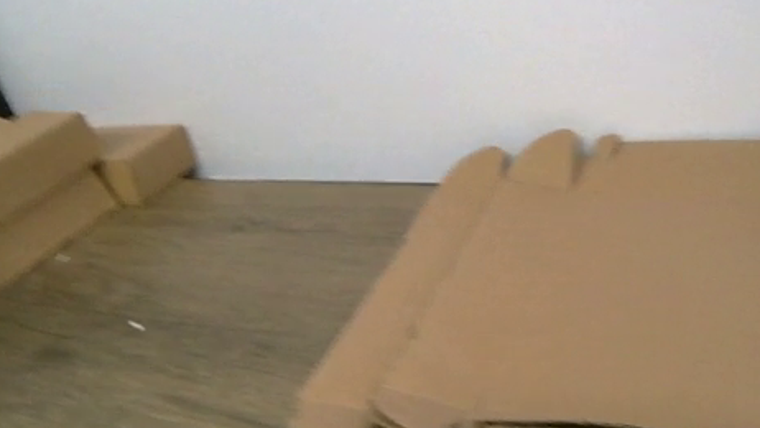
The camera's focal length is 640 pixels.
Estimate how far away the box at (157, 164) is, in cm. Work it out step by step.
Real size ~ 10.5 cm
Endpoints: (99, 167), (194, 163)
Apparent size = sqrt((194 - 99)**2 + (167 - 163)**2) = 95 px
Depth = focal length * real size / apparent size = 640 * 10.5 / 95 = 70.7 cm
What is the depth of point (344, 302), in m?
0.469
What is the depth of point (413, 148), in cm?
62.3
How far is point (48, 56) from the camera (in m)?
0.745
